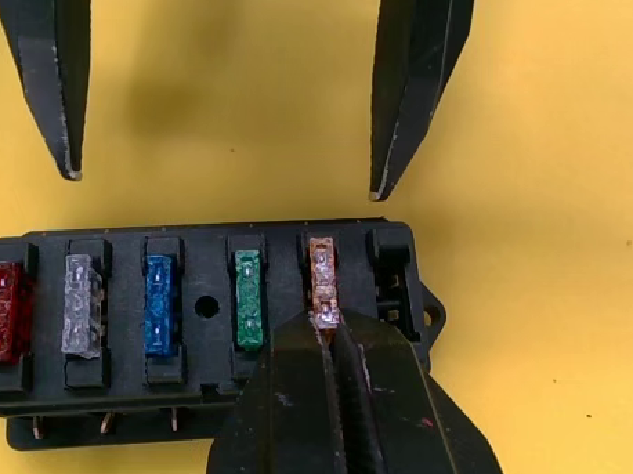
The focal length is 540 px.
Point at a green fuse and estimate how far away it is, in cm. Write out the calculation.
Position in the image: (248, 333)
Edges: (247, 250), (250, 348)
Size in the image = sqrt((250 - 247)**2 + (348 - 250)**2) = 98 px
Actual size ~ 2.0 cm
Depth = focal length * actual size / size in the image = 540 * 2.0 / 98 = 11.0 cm
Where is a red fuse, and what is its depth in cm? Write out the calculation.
Position in the image: (8, 292)
Edges: (4, 362), (13, 263)
Size in the image = sqrt((13 - 4)**2 + (362 - 263)**2) = 99 px
Actual size ~ 2.0 cm
Depth = focal length * actual size / size in the image = 540 * 2.0 / 99 = 10.9 cm
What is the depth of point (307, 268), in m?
0.11
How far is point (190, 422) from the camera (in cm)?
12.1
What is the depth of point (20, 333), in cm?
10.4
